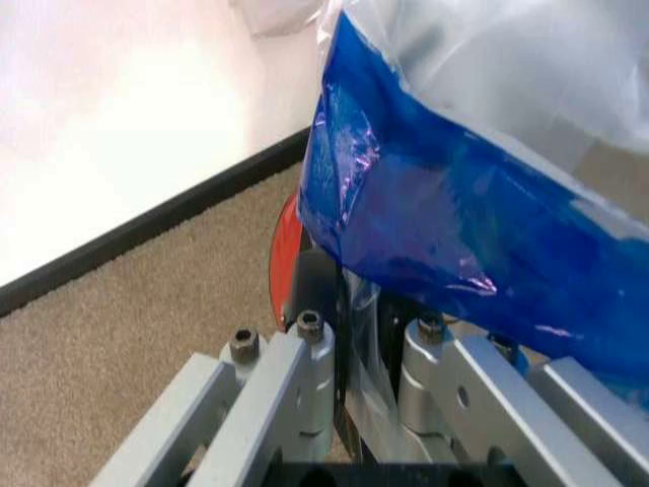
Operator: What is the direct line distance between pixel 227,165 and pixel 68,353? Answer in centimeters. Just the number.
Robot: 32.8
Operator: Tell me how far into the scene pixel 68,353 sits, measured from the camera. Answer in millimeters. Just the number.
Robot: 499
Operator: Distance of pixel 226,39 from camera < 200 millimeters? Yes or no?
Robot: No
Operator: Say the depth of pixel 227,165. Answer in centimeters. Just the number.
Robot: 49.8
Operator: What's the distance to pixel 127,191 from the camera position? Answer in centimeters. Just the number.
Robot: 46.0
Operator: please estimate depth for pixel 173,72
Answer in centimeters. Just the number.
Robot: 36.2
